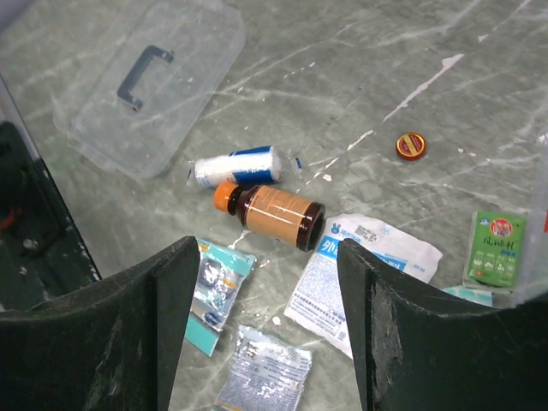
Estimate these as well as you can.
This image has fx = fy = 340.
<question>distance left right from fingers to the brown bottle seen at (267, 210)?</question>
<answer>left 0.3 inches</answer>
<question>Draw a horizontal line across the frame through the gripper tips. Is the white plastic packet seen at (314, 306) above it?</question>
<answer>no</answer>
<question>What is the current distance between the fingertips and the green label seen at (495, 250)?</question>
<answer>7.9 inches</answer>
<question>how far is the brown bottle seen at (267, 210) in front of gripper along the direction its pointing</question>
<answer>3.8 inches</answer>
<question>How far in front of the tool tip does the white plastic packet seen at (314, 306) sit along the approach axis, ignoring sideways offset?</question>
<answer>1.3 inches</answer>
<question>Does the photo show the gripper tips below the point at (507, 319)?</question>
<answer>no</answer>
